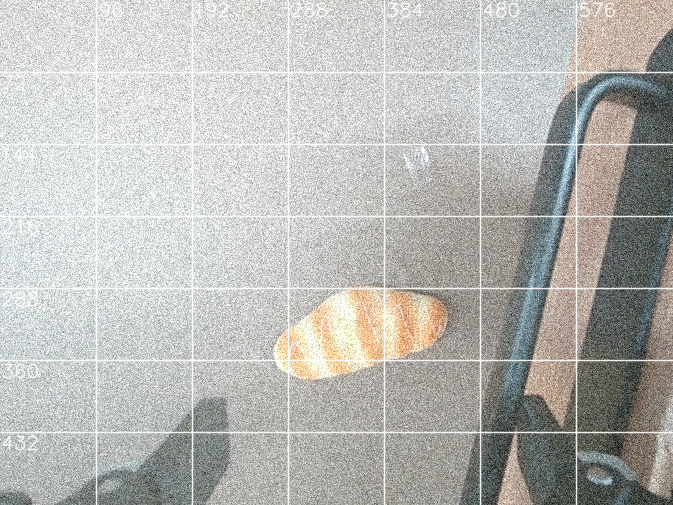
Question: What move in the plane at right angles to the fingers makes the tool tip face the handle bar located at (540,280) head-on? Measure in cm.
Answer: right 5.0 centimeters and up 4.0 centimeters

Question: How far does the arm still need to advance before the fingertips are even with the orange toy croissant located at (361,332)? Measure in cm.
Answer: 18.9 centimeters

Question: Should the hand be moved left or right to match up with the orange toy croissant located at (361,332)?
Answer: left

